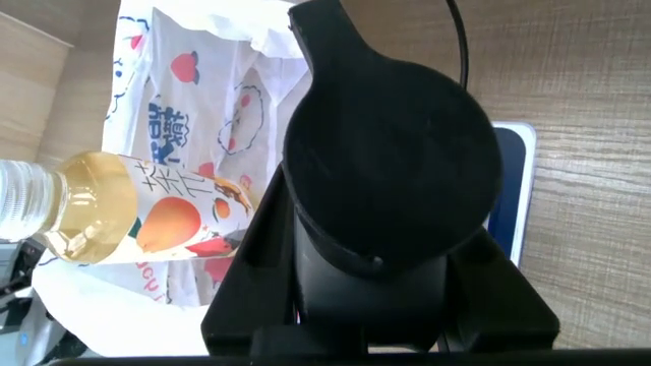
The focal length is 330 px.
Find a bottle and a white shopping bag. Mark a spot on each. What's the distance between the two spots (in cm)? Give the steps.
Bottle: pixel (116, 208), depth ~ 18.8 cm
White shopping bag: pixel (211, 77), depth ~ 32.6 cm
Offset across the image ~ 11.8 cm
Depth offset = 32.6 - 18.8 = 13.8 cm
Distance = sqrt(offset across the image**2 + depth offset**2) = sqrt(11.8**2 + 13.8**2) = 18.2 cm
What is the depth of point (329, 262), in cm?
7.1
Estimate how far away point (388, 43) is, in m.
0.278
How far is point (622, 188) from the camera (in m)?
0.184
